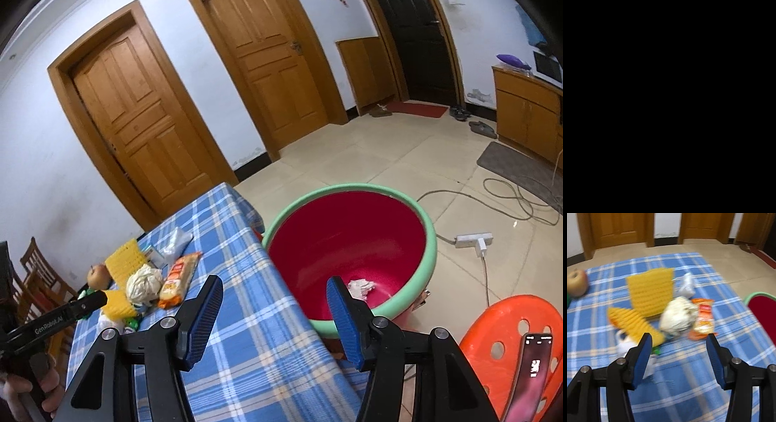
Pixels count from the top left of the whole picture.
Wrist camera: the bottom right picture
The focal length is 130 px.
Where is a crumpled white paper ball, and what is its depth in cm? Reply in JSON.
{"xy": [679, 315], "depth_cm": 19.0}
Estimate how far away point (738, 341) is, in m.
0.230
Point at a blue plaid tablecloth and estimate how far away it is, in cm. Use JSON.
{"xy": [582, 338], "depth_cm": 19.1}
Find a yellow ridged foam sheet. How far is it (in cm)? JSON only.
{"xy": [651, 292], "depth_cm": 21.3}
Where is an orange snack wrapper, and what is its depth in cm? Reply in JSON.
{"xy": [703, 319], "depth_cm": 23.2}
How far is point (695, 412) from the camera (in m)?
0.139
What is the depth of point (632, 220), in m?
1.448
